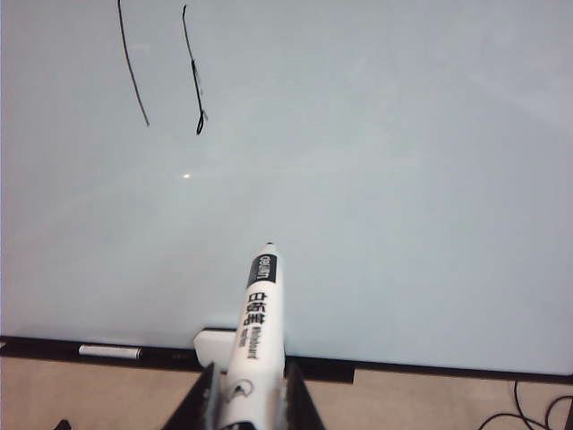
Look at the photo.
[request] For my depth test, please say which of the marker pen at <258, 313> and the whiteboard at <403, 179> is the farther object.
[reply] The whiteboard
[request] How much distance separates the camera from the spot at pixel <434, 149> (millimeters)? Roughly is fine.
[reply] 420 mm
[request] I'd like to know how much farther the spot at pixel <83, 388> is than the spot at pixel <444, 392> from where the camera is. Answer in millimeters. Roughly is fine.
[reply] 201 mm
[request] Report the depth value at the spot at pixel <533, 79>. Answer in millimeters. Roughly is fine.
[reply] 375 mm
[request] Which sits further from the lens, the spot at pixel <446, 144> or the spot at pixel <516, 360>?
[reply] The spot at pixel <516, 360>
